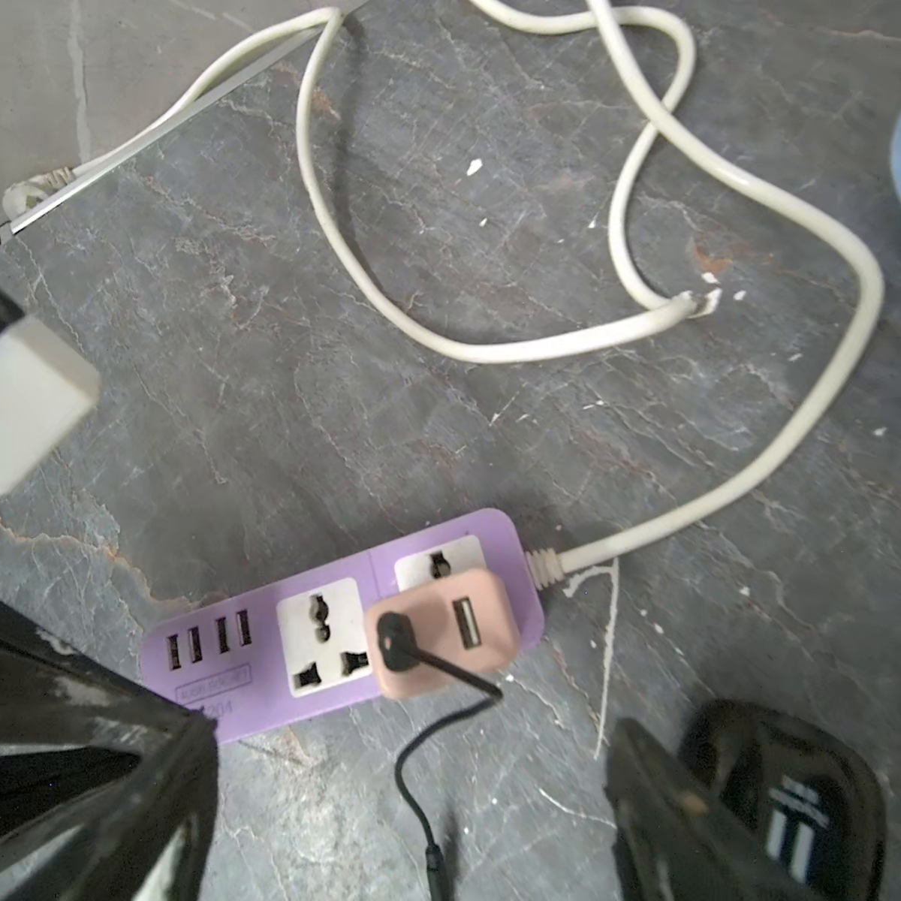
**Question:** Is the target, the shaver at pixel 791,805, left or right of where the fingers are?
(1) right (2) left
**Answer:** (1)

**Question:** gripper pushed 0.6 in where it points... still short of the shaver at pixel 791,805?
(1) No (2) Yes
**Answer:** (2)

